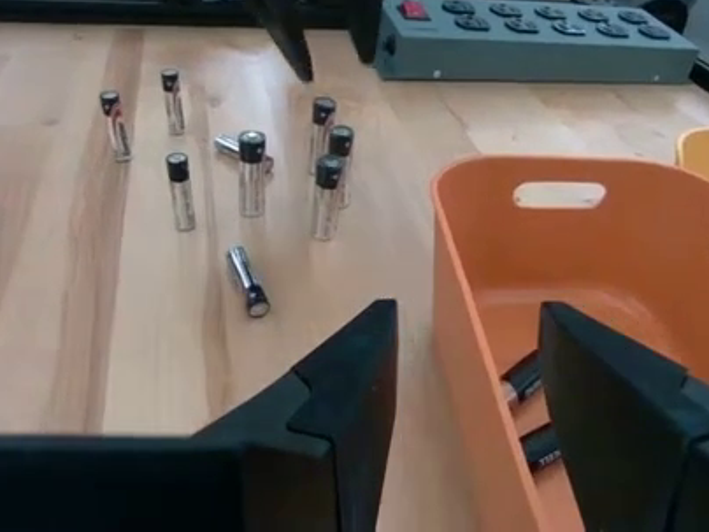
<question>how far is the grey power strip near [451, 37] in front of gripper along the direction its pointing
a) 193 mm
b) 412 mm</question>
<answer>b)</answer>
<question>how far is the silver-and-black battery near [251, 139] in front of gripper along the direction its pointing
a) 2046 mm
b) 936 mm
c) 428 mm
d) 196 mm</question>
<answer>d)</answer>
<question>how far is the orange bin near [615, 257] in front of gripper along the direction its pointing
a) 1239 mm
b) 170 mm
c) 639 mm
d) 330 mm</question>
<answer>b)</answer>
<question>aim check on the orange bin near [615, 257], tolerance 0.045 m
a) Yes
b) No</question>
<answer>b)</answer>
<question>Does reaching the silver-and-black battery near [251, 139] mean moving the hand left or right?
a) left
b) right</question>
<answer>a)</answer>
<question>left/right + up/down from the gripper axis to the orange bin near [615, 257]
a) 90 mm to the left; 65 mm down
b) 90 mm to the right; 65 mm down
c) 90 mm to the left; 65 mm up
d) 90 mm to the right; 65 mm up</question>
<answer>b)</answer>
